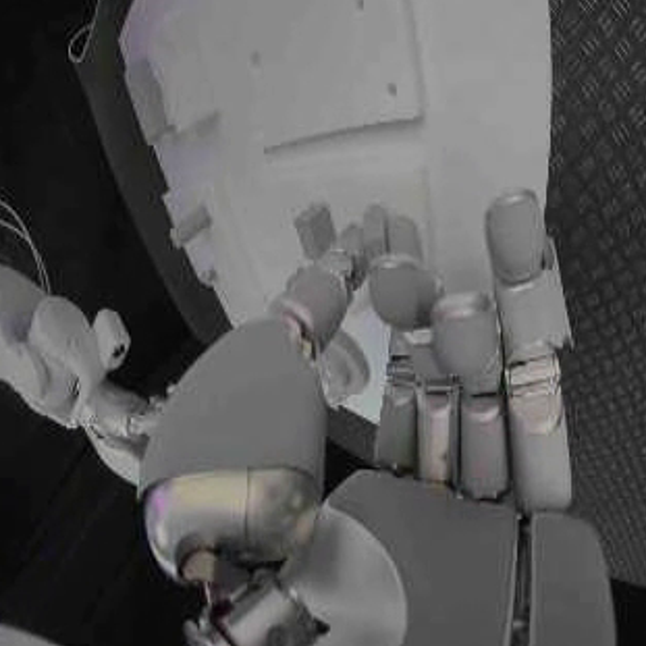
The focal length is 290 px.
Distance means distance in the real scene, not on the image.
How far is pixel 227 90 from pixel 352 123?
106 mm

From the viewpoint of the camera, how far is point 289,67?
117 millimetres

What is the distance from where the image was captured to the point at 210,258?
0.30 m

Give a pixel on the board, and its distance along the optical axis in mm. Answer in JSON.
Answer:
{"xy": [345, 1], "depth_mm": 84}

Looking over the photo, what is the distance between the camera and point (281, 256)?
220mm

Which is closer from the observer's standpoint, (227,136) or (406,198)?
(406,198)

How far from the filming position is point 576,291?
0.305 feet

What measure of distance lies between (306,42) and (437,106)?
6.5 centimetres

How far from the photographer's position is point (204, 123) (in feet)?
0.64

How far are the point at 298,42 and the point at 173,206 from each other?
0.26 meters

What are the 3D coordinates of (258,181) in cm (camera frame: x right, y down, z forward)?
(-4.8, -8.0, 19.0)

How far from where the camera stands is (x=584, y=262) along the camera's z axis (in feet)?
0.28

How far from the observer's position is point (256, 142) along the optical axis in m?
0.17

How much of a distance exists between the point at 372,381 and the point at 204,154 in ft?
0.71

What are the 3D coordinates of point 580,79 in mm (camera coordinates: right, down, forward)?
(86, -69, 55)

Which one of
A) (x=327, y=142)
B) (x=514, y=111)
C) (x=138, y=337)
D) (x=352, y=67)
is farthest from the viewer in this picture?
(x=138, y=337)

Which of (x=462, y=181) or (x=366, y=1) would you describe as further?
(x=462, y=181)

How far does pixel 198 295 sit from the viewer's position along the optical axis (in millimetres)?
510
